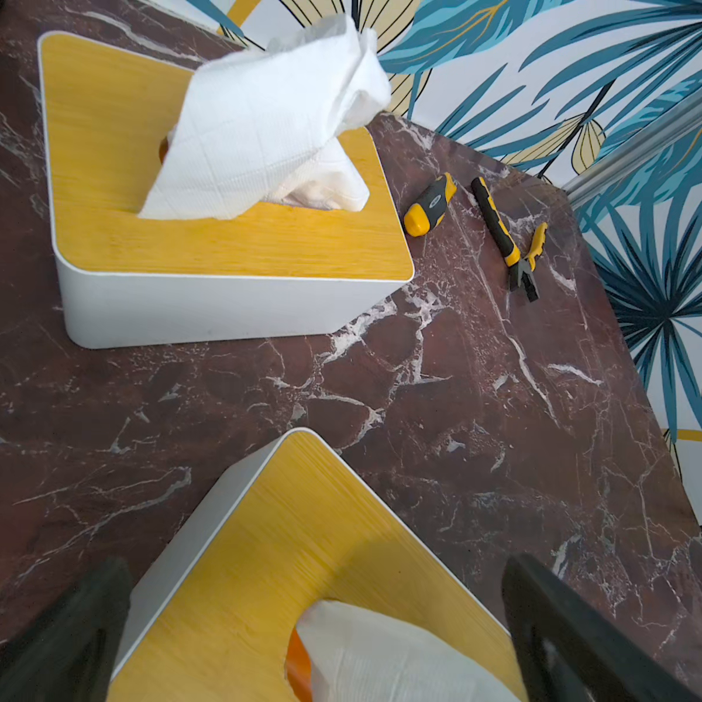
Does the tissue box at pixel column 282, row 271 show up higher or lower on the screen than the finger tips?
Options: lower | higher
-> higher
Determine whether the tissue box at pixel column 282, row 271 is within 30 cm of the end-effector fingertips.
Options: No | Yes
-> Yes
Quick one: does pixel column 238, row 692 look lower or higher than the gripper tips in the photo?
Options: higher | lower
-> lower
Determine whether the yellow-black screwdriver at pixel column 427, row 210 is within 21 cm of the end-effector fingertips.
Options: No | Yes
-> No
